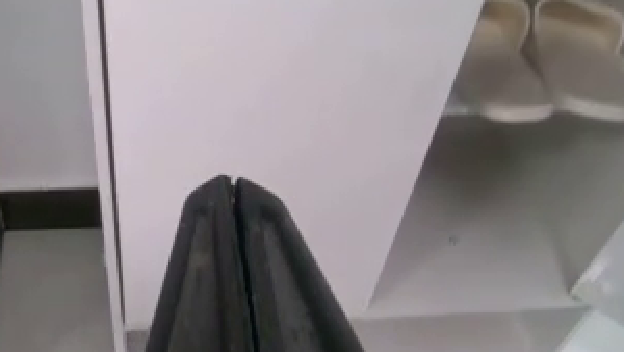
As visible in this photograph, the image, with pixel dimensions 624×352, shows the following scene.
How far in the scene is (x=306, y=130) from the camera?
0.592 meters

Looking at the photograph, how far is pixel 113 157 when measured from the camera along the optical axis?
558 millimetres

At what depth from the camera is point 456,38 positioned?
22.18 inches

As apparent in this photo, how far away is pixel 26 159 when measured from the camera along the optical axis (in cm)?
92.6

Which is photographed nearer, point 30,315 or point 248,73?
point 248,73

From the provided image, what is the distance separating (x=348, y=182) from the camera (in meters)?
0.650

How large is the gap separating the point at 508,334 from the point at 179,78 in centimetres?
62.6

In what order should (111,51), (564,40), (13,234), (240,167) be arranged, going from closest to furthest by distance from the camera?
1. (111,51)
2. (240,167)
3. (564,40)
4. (13,234)

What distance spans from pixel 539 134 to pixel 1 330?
30.13 inches

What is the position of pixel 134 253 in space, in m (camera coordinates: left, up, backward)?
(0.174, -0.075, -0.651)

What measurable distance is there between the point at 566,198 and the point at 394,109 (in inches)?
15.87

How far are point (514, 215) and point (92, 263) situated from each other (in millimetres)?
583

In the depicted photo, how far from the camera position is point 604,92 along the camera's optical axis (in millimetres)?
743

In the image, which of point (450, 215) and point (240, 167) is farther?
point (450, 215)

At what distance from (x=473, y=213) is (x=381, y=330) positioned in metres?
0.194

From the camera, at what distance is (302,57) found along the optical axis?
53.9 centimetres

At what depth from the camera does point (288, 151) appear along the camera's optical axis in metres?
0.604

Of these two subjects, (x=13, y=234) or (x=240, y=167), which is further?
(x=13, y=234)

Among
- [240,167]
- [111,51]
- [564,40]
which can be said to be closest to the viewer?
[111,51]

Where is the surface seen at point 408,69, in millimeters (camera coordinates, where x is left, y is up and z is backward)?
(-71, 82, -574)

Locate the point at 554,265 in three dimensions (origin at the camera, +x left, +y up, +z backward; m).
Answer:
(-0.291, -0.113, -0.919)

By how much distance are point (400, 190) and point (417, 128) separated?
0.248 feet

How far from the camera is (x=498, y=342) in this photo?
37.52 inches
